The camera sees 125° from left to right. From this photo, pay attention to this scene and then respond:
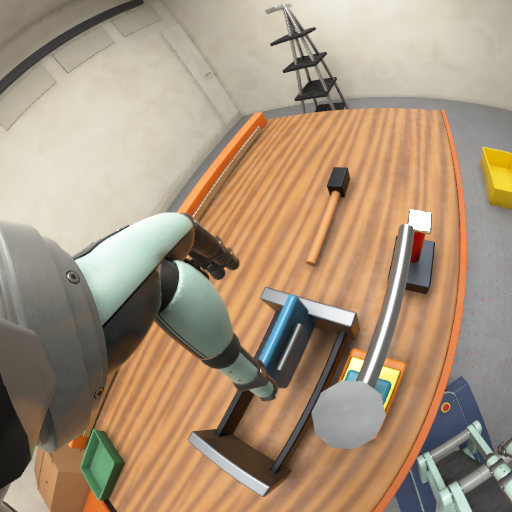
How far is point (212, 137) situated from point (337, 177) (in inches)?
132.71

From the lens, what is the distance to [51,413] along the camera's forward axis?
0.025 m

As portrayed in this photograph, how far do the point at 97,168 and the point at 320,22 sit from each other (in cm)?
320.2

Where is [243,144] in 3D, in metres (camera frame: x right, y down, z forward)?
(-0.062, -0.549, 1.064)

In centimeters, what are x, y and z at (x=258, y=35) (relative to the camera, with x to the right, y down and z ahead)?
(3.4, -300.9, 219.1)

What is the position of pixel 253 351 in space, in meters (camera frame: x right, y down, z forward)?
(-0.006, 0.236, 0.545)

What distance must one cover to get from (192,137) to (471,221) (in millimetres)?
3515

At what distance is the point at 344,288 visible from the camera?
525 millimetres

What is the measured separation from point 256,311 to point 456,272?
515mm

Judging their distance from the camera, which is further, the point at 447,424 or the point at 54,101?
the point at 54,101

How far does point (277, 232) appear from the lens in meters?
0.714

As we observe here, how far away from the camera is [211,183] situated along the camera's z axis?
3.160 ft

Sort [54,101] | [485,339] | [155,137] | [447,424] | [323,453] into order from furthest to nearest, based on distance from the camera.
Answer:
[155,137] → [54,101] → [485,339] → [447,424] → [323,453]

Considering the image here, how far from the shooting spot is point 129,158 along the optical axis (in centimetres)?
245.4

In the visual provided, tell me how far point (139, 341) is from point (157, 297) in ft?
0.054

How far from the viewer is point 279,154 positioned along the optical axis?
94.5cm

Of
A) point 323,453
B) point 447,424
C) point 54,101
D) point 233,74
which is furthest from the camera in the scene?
point 233,74

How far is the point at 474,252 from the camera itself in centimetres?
103.4

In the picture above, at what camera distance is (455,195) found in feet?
1.579

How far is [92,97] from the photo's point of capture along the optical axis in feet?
5.967

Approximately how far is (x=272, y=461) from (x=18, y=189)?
2.934m

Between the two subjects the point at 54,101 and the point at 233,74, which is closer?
the point at 54,101

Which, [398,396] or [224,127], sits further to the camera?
[224,127]
